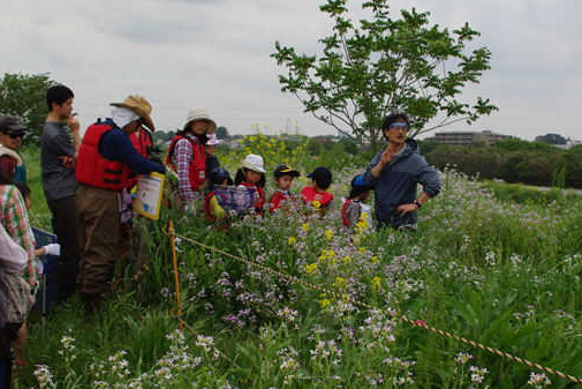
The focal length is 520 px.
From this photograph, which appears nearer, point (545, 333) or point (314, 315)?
point (545, 333)

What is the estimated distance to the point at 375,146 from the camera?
1354 cm

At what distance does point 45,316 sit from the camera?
490cm

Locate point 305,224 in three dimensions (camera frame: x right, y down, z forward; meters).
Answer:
(0.16, 0.29, 5.07)

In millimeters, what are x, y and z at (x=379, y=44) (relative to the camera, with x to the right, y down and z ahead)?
(2171, -3618, 12590)

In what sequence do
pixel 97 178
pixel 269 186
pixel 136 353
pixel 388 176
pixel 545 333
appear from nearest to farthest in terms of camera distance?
pixel 545 333 → pixel 136 353 → pixel 97 178 → pixel 388 176 → pixel 269 186

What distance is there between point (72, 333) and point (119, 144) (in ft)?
5.66

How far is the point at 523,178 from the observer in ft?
79.2

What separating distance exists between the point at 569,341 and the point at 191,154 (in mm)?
4044

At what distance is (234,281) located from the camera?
495cm

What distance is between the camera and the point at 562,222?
8.17 metres

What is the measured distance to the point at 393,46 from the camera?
1241 centimetres

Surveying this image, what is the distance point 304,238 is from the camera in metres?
4.84

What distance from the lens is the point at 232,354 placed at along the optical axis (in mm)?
3895

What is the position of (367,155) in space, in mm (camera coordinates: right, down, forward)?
(2152, -1088, 14509)

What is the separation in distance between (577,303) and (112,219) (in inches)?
167

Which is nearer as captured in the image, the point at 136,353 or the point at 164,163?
the point at 136,353

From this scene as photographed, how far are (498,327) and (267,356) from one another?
1354 mm

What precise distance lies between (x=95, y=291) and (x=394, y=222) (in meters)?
3.20

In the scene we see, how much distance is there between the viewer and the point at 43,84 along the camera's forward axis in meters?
45.9

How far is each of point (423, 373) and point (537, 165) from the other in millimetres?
25797

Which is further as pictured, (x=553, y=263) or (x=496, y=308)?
(x=553, y=263)

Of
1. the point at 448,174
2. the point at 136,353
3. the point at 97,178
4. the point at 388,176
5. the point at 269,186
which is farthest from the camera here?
the point at 448,174
